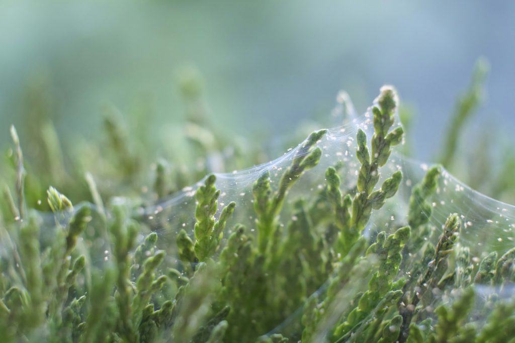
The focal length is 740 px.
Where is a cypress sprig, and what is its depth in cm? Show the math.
Location: (367, 173)
Opposite edges: (341, 252), (394, 90)
Span in pixels = sqrt((394 - 341)^2 + (252 - 90)^2) = 170 px
Actual span ≈ 2.8 cm
Distance = focal length * actual span / span in pixels = 740 * 2.8 / 170 = 12.2 cm
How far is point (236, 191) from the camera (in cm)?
13.1
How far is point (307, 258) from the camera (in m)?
0.13
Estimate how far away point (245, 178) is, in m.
0.13
